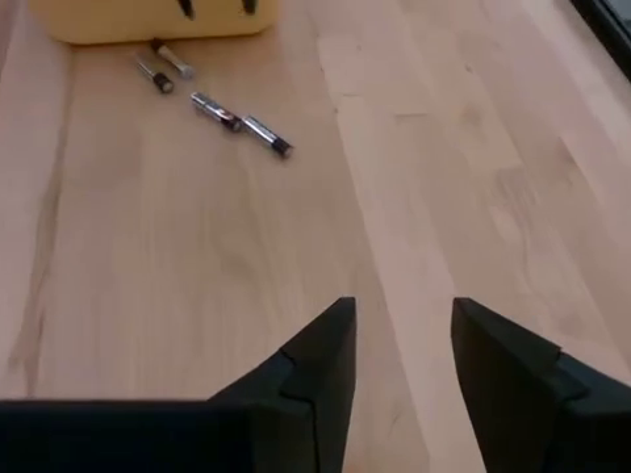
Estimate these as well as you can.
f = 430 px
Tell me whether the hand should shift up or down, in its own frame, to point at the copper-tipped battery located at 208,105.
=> Up.
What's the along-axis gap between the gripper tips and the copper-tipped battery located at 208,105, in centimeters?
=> Roughly 23.5 cm.
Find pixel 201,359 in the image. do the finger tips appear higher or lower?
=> Higher.
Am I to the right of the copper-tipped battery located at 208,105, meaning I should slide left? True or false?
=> true
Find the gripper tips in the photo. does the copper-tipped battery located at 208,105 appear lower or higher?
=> Higher.
